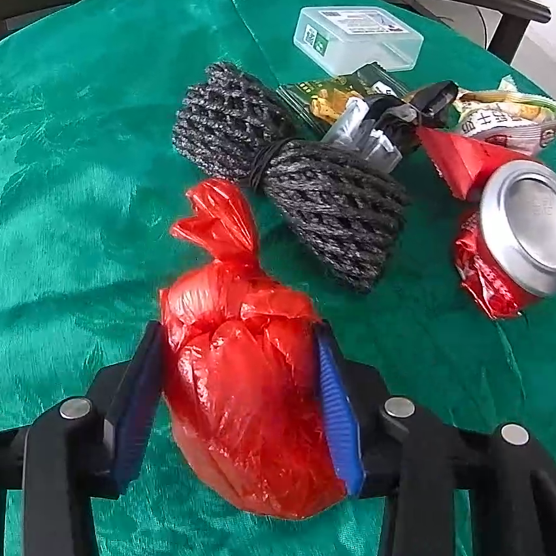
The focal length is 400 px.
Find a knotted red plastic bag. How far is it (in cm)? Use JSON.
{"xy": [241, 394], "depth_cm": 9.6}
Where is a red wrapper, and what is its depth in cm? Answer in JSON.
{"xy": [462, 161], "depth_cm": 17.0}
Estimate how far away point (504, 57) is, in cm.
64.0
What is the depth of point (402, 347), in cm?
15.1
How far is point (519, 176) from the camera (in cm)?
14.8
